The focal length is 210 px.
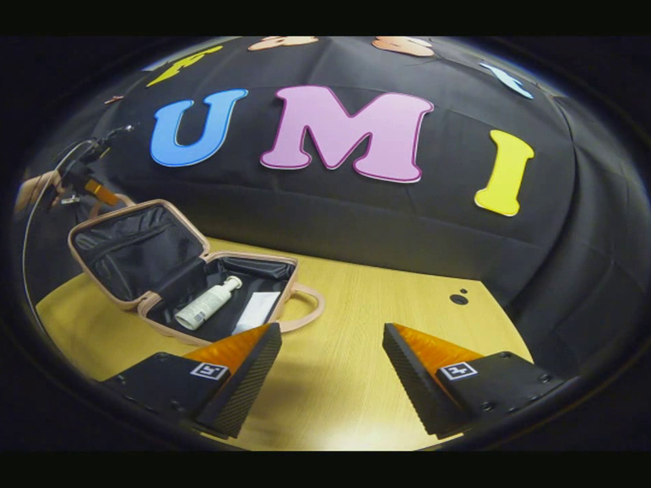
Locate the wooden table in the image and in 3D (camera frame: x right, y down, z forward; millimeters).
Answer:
[355,325], at (58, 176, 361)

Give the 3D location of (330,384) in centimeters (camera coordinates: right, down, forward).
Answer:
(0.6, 22.8, 22.7)

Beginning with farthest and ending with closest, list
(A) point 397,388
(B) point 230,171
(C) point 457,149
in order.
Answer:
(B) point 230,171, (C) point 457,149, (A) point 397,388

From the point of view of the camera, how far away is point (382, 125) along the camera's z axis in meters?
0.362

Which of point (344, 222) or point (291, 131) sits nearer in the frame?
point (291, 131)

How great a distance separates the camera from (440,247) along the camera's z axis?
512mm

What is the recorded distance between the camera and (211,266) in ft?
1.385

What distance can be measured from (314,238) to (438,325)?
1.331 ft

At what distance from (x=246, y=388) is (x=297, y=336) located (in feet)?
0.897

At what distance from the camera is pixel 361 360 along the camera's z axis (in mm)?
278

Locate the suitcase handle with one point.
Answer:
(309, 308)

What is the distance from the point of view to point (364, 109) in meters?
0.345

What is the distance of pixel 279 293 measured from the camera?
39.7 centimetres

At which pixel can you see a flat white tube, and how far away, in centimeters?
(257, 310), 33.2 centimeters

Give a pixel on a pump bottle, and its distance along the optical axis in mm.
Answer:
(207,303), 297 mm

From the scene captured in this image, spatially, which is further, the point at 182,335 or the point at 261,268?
the point at 261,268

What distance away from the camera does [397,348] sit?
0.338ft

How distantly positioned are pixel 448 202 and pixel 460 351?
0.465 meters

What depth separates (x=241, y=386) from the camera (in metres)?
0.062

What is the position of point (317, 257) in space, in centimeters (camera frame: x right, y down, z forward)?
(-2.3, 4.3, 59.6)

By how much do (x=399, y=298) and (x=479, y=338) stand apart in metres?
0.249
